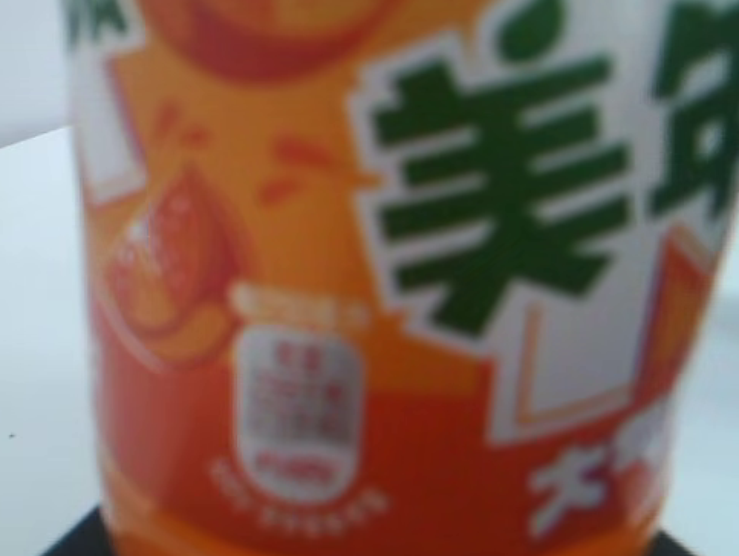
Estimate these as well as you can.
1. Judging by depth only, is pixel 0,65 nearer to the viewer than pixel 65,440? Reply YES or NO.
NO
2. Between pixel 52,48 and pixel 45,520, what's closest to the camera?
Pixel 45,520
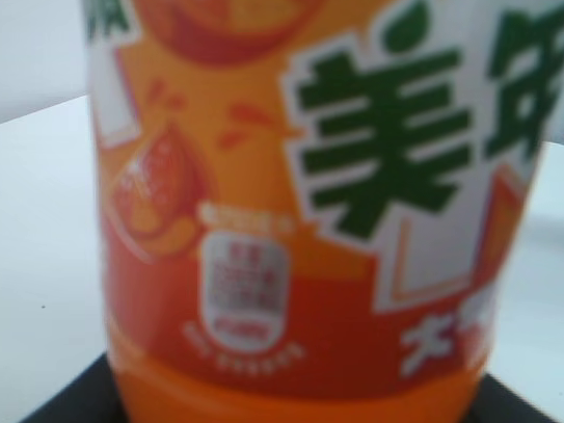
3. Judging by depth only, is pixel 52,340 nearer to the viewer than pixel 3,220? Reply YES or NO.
YES
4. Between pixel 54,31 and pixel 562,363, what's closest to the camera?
Pixel 562,363
